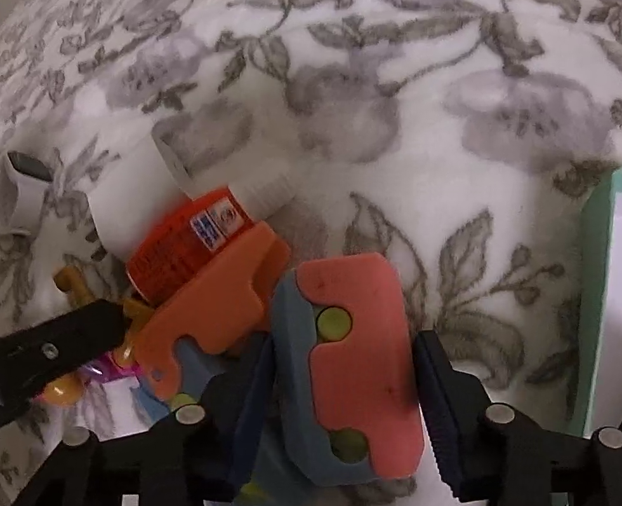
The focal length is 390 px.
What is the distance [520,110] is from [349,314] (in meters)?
0.110

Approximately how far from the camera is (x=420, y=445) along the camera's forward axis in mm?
98

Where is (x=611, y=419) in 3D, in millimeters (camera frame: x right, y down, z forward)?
(98, 57, 92)

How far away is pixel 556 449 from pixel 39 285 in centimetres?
23.6

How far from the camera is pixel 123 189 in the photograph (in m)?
0.146

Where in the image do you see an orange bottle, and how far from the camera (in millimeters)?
(190, 242), 136 millimeters

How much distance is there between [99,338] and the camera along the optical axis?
119 mm

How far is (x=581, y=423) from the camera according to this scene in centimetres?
7.9

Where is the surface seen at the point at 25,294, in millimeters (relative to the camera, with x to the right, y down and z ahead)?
(-167, 25, 182)

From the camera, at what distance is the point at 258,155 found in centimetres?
16.3

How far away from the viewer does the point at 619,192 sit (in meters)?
0.098

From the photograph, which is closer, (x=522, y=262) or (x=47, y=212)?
(x=522, y=262)

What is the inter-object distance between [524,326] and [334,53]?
0.146 meters

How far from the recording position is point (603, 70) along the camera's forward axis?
0.129 metres

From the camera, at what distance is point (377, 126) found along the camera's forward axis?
0.495ft

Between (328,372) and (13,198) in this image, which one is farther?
(13,198)

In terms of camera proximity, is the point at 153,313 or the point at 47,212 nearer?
the point at 153,313

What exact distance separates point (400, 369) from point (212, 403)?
0.051 metres
